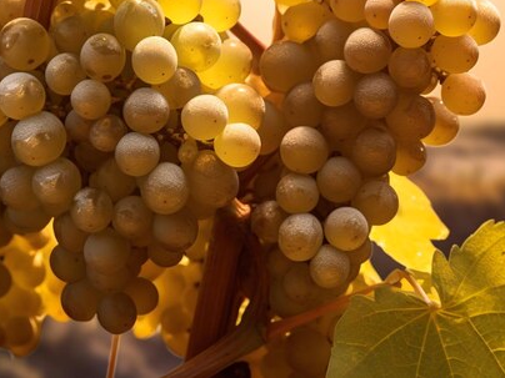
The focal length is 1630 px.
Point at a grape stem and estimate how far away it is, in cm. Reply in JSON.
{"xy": [344, 302], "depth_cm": 56.9}
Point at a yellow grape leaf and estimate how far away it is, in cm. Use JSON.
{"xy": [410, 227], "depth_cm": 63.4}
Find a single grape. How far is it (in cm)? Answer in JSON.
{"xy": [138, 20], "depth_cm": 54.2}
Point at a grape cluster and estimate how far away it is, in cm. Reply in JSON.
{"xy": [84, 137], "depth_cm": 54.7}
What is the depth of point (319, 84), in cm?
54.9
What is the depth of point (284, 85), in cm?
56.4
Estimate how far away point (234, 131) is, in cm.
53.8
